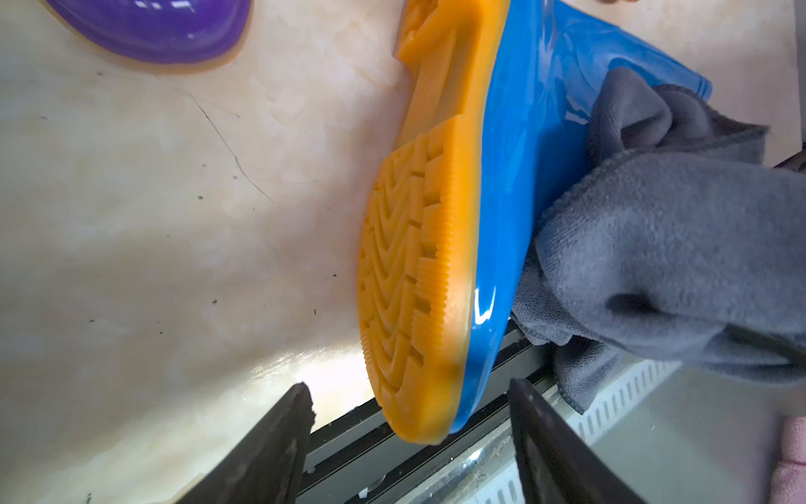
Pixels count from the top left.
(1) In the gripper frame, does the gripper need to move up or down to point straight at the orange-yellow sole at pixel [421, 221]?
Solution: Up
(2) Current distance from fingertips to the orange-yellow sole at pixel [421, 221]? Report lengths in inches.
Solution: About 2.3 in
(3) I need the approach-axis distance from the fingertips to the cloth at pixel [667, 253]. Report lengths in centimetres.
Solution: About 3.6 cm
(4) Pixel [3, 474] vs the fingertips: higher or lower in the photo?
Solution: Lower
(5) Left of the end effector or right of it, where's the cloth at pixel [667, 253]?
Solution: Right
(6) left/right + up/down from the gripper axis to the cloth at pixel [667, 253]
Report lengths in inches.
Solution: 4.1 in to the right / 1.4 in up
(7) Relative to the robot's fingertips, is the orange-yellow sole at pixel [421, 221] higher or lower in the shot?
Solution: Higher
